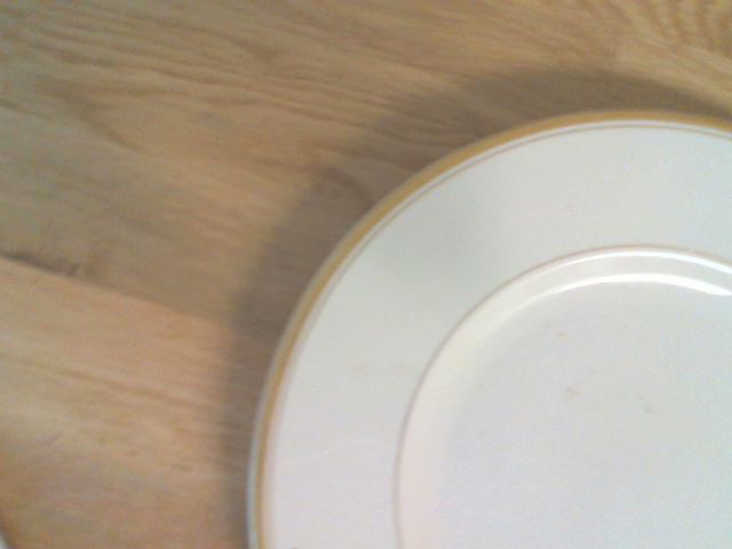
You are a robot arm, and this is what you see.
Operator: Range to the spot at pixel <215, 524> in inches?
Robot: 8.9
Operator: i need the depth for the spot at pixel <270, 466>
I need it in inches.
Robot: 8.1
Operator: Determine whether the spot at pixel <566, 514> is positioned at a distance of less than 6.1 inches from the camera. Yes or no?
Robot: No
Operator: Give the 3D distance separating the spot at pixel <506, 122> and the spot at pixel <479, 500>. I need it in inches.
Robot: 5.1
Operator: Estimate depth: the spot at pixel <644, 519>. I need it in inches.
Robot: 9.0
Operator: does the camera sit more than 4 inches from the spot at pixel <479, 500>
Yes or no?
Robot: Yes
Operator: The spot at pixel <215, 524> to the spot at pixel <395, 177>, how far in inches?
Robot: 5.1
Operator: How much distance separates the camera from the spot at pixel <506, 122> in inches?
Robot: 9.7
